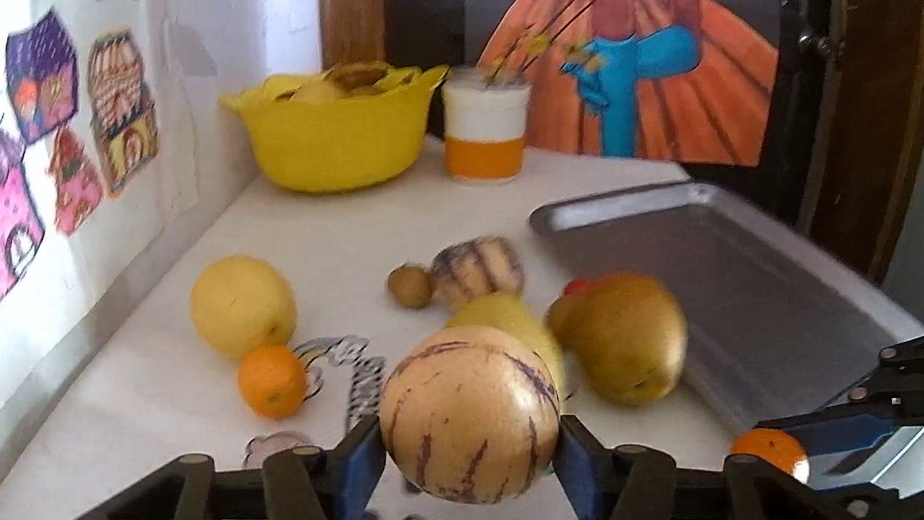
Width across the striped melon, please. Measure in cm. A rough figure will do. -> That'd be about 5 centimetres.
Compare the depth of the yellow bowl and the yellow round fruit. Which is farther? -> The yellow bowl is deeper.
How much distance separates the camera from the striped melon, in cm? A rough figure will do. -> Depth: 12 centimetres.
